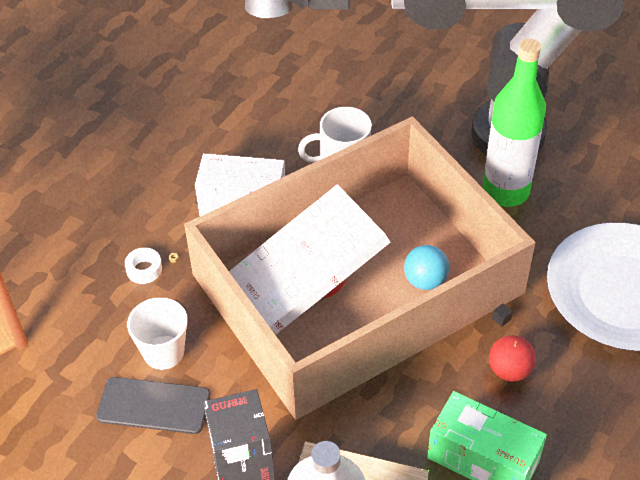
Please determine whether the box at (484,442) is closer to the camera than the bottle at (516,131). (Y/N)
Y.
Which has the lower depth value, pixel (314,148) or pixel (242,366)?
Pixel (242,366).
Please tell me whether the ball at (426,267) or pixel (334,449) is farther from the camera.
The ball at (426,267).
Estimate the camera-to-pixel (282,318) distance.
1.56 meters.
